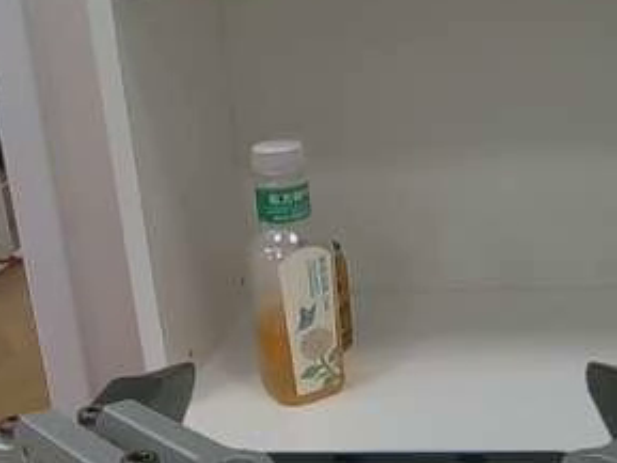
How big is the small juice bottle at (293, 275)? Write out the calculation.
True size ≈ 19.8 cm
Edges: (281, 142), (305, 402)
Size in pixels = sqrt((305 - 281)^2 + (402 - 142)^2) = 261 px
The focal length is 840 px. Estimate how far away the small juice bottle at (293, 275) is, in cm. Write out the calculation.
Depth = focal length * true size / size in pixels = 840 * 19.8 / 261 = 63.7 cm
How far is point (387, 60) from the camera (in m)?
0.780
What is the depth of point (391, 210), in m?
0.818
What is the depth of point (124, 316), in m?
0.904
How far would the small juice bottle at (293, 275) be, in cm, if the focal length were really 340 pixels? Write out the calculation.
Depth = focal length * true size / size in pixels = 340 * 19.8 / 261 = 25.8 cm
